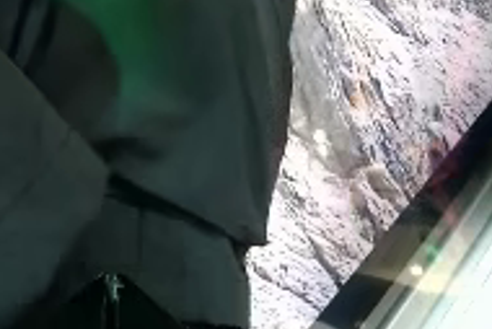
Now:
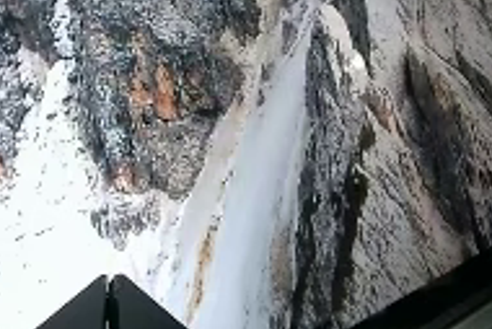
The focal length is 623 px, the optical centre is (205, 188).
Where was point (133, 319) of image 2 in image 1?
on the gripper
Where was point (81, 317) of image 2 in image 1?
on the gripper
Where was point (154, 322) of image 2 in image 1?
on the gripper
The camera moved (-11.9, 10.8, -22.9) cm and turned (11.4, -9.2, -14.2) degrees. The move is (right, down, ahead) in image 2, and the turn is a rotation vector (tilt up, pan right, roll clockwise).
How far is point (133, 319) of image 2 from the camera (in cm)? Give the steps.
Match in image 1: it moves with the camera, so can't triangulate
Depth: about 13.1 cm
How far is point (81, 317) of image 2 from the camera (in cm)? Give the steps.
Match in image 1: it moves with the camera, so can't triangulate
Depth: about 13.2 cm
